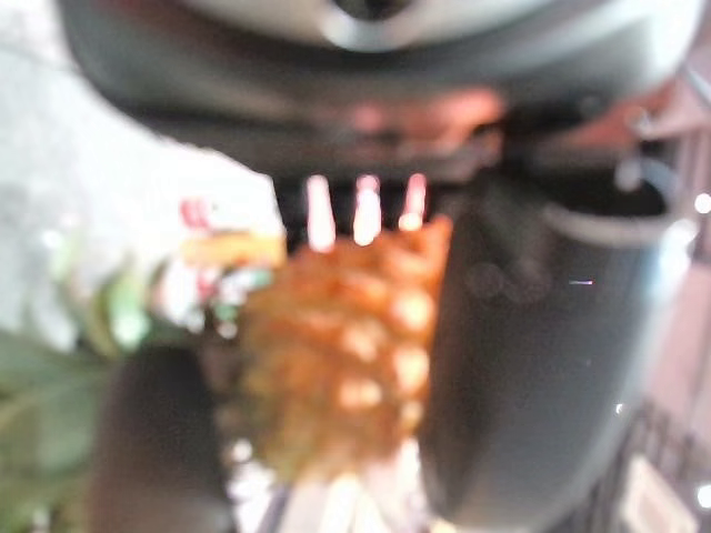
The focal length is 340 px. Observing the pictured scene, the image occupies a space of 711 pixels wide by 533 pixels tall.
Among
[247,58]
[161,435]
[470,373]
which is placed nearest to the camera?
[247,58]

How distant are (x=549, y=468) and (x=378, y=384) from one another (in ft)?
0.156

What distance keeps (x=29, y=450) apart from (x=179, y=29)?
14.6cm

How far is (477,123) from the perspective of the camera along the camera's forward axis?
0.170 ft

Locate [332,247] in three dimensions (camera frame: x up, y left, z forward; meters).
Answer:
(0.012, 0.014, 0.119)

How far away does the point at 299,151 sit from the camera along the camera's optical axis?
6.5 cm

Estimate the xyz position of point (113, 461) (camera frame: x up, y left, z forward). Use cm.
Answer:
(-4.4, 6.3, 8.2)

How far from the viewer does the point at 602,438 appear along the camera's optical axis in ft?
0.211

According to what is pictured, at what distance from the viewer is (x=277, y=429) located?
0.100 metres

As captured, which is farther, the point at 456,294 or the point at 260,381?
the point at 260,381

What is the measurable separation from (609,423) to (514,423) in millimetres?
17

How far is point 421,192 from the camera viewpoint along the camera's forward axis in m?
0.121

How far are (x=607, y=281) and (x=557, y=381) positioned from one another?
2.1 centimetres

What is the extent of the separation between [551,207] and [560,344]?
0.83 inches

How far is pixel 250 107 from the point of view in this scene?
0.052m

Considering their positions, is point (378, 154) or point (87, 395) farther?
point (87, 395)

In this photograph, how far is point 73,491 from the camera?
0.371ft

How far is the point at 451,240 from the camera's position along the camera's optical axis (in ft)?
0.213

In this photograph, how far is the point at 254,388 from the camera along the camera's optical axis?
10.3 centimetres

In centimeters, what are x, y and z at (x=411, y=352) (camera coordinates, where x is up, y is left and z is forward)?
(-2.3, -1.2, 10.4)

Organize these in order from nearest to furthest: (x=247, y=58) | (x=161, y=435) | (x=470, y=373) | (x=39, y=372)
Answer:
(x=247, y=58) → (x=470, y=373) → (x=161, y=435) → (x=39, y=372)

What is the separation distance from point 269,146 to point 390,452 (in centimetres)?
9.3
